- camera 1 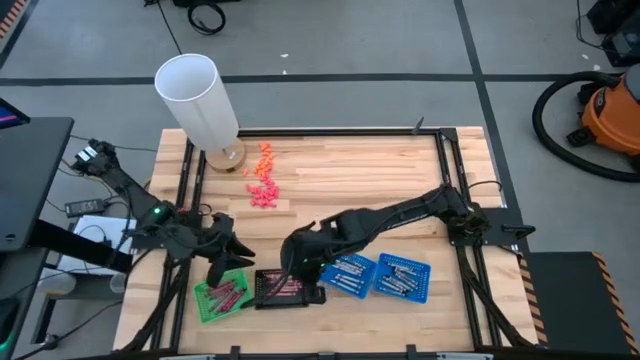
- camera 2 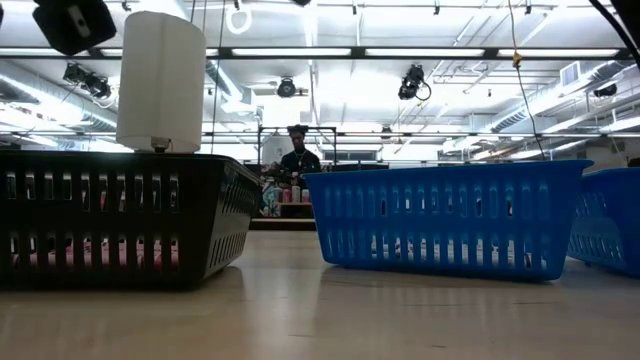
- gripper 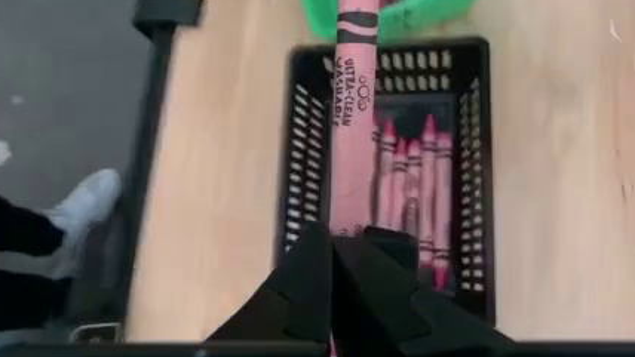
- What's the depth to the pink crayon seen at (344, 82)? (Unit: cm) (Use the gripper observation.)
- The depth is 10.0 cm.
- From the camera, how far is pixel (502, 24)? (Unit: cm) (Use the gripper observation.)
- 31.6 cm or so.
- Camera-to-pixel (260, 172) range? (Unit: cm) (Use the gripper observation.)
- Somewhere near 33.1 cm.
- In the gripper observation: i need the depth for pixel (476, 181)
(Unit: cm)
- Approximately 26.0 cm.
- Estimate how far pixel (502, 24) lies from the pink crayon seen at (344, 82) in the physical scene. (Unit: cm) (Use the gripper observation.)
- About 25.7 cm apart.
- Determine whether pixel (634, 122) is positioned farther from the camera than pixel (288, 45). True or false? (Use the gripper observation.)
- False.
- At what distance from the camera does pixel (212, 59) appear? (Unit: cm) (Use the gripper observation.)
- The camera is 35.7 cm from pixel (212, 59).
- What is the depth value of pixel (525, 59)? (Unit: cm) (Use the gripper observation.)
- It's roughly 30.9 cm from the lens.
